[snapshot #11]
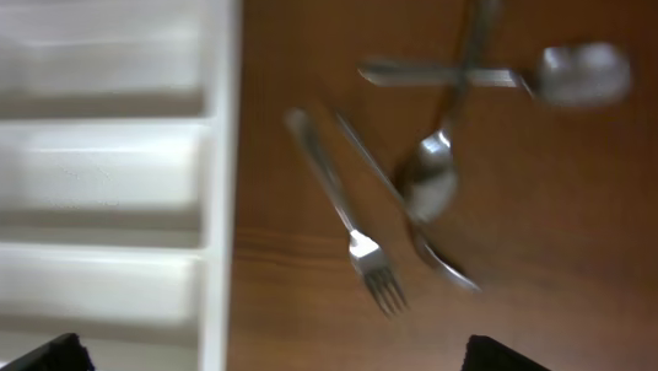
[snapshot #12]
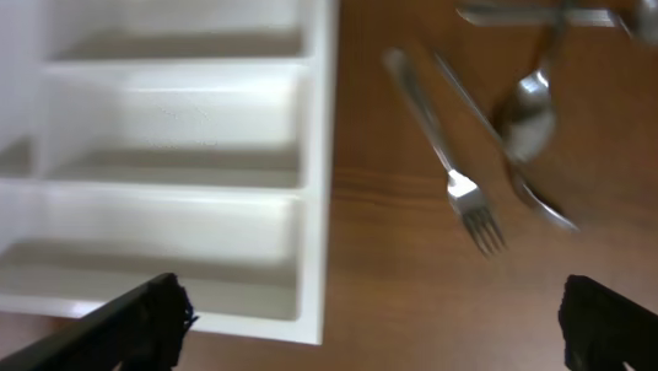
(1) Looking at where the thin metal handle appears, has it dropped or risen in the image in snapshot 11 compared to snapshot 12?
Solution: dropped
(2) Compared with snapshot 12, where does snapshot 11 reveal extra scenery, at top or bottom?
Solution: top
